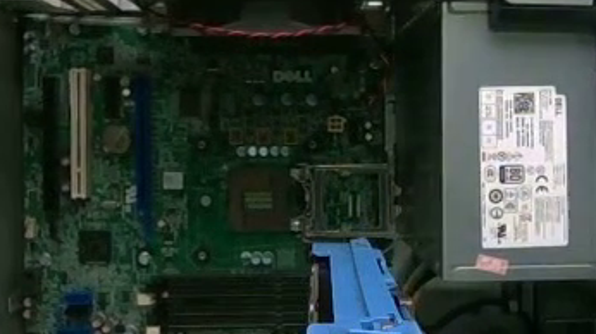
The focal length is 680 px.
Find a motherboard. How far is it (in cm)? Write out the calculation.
Location: (190, 157)
Opposite edges: (24, 197), (393, 197)
Size in the image = 393 - 24 = 369 px
Actual size ≈ 24.5 cm
Depth = focal length · actual size / size in the image = 680 · 24.5 / 369 = 45.1 cm
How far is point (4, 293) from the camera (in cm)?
42.7
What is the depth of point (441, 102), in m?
0.326
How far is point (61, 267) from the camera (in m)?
0.455
